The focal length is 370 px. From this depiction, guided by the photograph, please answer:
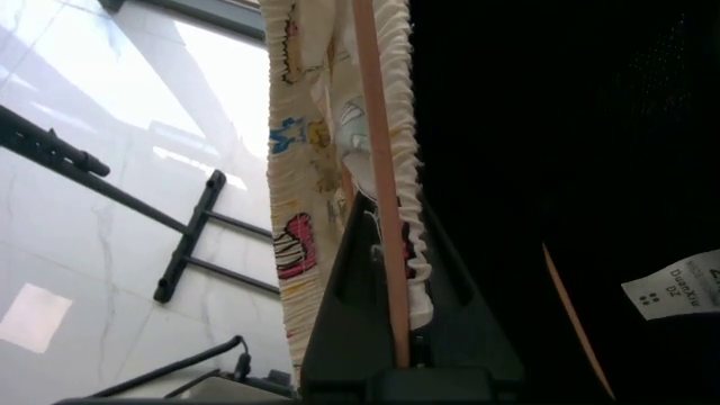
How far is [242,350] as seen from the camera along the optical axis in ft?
3.96

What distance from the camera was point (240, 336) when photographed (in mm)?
1219

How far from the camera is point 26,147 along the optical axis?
64.9cm

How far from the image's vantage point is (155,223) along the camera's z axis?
53.45 inches

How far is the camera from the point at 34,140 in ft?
2.18

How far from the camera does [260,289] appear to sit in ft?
4.15
